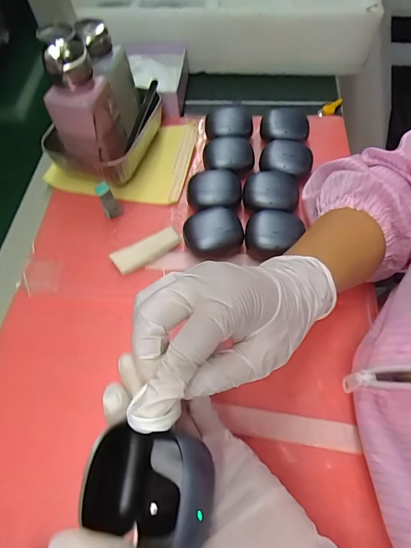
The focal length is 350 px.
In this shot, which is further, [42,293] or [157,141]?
[157,141]

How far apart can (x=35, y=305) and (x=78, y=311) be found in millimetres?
44

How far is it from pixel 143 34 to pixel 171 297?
46.9 centimetres

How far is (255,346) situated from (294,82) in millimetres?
446

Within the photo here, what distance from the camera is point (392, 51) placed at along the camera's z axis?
112.3 centimetres

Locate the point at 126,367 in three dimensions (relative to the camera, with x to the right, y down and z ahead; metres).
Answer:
(-0.044, 0.053, 0.196)

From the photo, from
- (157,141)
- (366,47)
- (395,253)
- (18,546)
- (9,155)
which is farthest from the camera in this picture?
(9,155)

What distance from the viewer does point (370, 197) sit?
0.939 feet

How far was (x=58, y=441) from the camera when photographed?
279mm

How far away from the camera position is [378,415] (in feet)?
0.724

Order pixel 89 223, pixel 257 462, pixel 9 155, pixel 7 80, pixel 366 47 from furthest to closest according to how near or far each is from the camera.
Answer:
pixel 9 155 > pixel 7 80 > pixel 366 47 > pixel 89 223 > pixel 257 462

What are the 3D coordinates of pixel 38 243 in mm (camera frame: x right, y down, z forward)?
(-173, -31, 359)

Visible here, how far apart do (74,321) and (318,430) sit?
0.744 feet

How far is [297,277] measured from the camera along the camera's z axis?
0.748 feet

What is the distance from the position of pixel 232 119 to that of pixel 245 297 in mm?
301

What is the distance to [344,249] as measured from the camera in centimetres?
27.3

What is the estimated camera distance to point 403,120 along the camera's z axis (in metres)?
1.374

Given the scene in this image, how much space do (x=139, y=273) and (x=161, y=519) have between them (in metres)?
0.216

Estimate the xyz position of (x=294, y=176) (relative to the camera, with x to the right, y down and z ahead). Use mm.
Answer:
(97, -106, 376)

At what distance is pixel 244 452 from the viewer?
21.2cm

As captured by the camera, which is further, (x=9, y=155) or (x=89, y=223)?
(x=9, y=155)

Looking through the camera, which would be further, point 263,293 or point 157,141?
point 157,141

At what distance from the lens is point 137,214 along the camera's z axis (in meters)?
0.375
